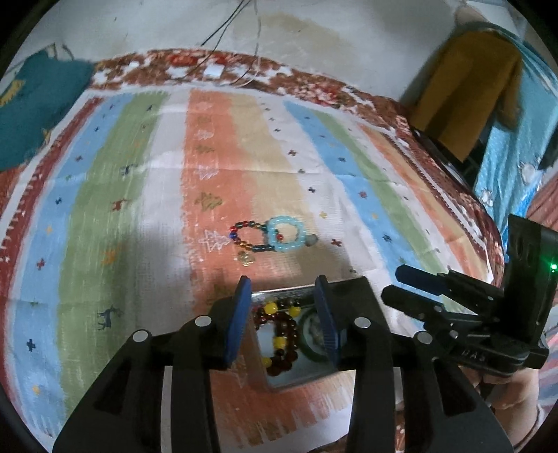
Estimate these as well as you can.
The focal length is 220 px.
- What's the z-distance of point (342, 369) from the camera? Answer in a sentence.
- From the look of it, point (342, 369) is 2.5 inches from the camera.
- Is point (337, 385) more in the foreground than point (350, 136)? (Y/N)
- Y.
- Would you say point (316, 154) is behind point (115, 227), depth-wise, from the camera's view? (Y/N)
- Y.
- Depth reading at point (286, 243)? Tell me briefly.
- Point (286, 243) lies at roughly 12.2 inches from the camera.
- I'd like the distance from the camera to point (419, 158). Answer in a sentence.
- Relative to the camera, point (419, 158) sits at a depth of 35.2 inches.
